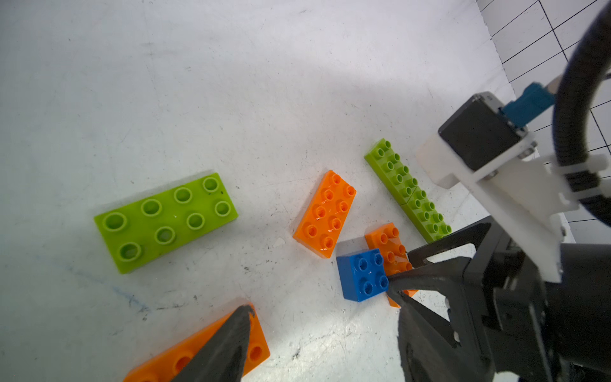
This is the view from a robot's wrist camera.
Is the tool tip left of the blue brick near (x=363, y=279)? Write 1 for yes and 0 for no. 1
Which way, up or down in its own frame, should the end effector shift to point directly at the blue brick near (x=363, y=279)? You'd move down.
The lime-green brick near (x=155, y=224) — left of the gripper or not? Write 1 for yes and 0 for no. 1
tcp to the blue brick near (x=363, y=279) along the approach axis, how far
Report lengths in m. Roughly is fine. 0.05 m along the approach axis.
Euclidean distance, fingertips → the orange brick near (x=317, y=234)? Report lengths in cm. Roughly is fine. Roughly 7 cm.
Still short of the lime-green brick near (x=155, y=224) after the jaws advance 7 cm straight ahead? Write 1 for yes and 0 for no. 0
